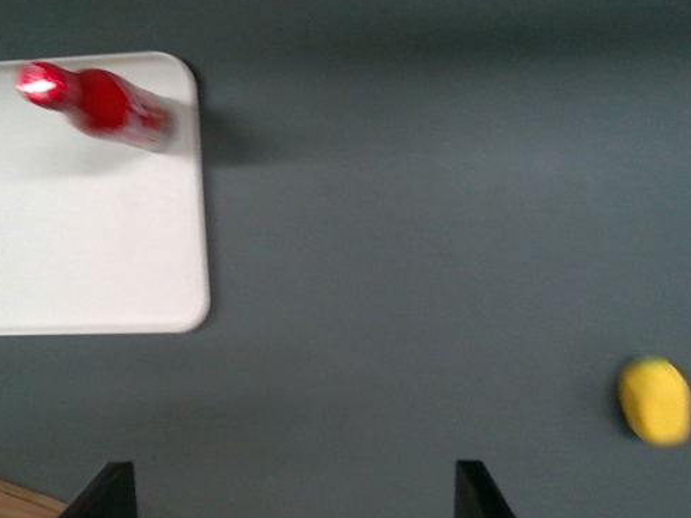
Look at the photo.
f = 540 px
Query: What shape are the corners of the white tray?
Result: Rounded
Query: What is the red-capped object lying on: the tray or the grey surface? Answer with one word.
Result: Tray
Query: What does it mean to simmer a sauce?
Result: Cook it gently just below boiling
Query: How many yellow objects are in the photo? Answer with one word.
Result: One
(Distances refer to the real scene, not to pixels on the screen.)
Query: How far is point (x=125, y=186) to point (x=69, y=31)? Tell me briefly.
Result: The distance is about 15.5 cm.
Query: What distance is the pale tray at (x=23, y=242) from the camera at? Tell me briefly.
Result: Somewhere near 53.6 cm.
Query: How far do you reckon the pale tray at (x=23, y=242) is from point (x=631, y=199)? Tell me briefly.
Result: It's about 59.8 cm.
